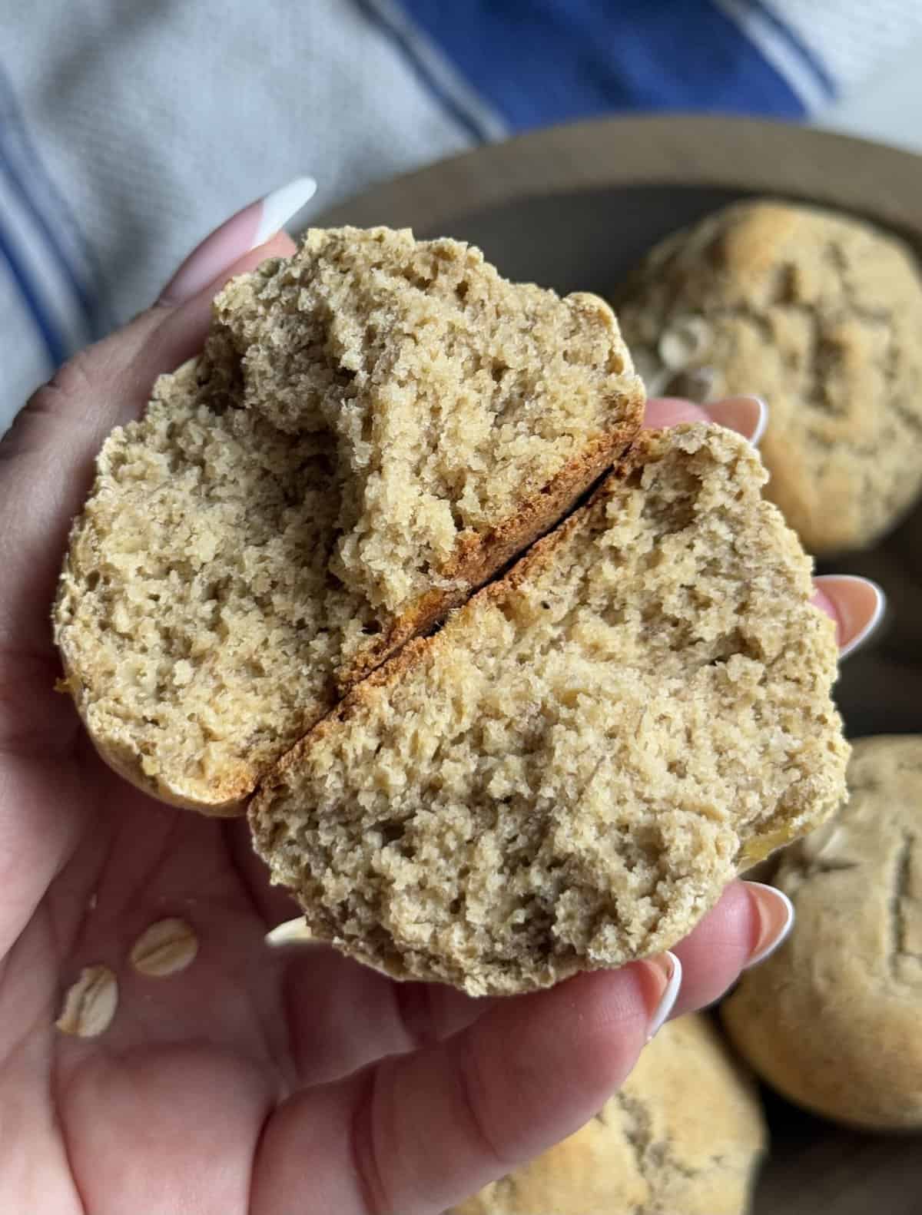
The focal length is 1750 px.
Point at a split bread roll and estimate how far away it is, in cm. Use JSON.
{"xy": [516, 690], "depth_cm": 21.0}
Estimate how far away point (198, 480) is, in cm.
22.2
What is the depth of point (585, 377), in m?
0.22
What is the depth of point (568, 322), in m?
0.22
